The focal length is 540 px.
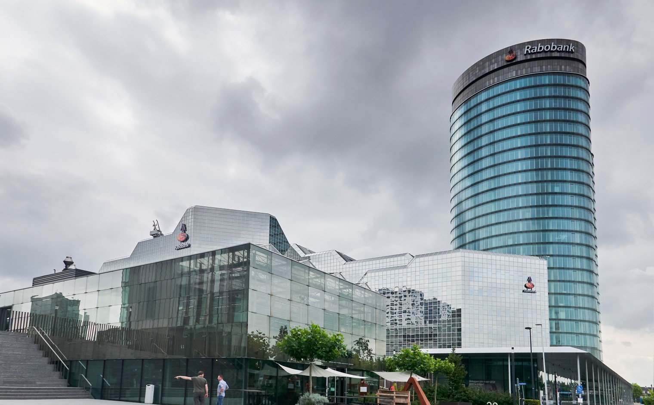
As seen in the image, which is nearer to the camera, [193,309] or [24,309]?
[193,309]

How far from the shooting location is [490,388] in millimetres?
73875

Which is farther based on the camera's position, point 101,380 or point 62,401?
point 101,380

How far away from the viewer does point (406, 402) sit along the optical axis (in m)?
30.3

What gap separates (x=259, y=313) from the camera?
30.2 meters

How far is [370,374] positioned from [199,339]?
15.9m

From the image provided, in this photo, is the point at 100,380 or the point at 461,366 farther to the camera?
the point at 461,366

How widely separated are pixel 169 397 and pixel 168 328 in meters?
3.99

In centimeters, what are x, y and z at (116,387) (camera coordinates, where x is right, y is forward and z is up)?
(-1293, 3325, -1134)

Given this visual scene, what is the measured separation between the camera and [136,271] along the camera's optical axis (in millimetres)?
36125

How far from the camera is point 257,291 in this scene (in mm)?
30328

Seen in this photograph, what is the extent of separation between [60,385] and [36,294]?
39.0 feet

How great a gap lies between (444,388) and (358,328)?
50.8ft

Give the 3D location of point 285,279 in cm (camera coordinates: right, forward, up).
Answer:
(-253, 3322, -475)

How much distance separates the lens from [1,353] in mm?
34219

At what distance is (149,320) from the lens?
3394 cm

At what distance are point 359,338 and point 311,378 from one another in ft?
32.3

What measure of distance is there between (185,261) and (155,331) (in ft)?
15.4

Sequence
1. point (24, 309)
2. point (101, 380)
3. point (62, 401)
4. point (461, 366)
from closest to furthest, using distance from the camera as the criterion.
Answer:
point (62, 401), point (101, 380), point (24, 309), point (461, 366)

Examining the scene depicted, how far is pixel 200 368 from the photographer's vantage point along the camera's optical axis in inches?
1179

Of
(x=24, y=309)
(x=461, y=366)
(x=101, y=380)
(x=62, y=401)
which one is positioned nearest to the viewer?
(x=62, y=401)

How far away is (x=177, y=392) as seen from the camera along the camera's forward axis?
1184 inches

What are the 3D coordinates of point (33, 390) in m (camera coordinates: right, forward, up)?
(-16.67, 30.67, -10.66)
